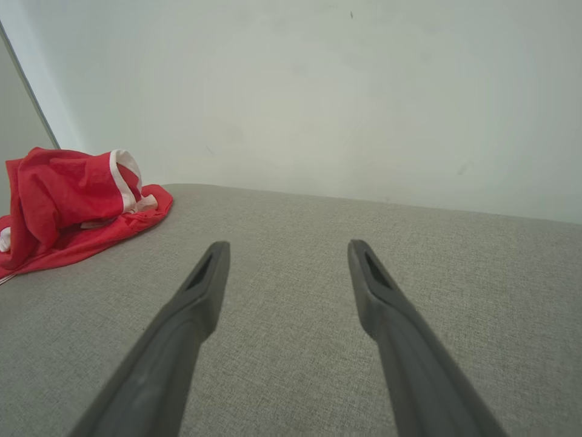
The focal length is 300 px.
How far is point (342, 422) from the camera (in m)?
0.164
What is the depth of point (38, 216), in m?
0.335
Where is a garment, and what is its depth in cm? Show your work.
Position in the image: (82, 204)
Opposite edges: (18, 160), (68, 264)
Size in the image = sqrt((68 - 18)^2 + (264 - 160)^2) = 115 px
Real size: about 13.8 cm
Depth = focal length * real size / size in the image = 300 * 13.8 / 115 = 36.0 cm
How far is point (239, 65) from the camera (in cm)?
56.1
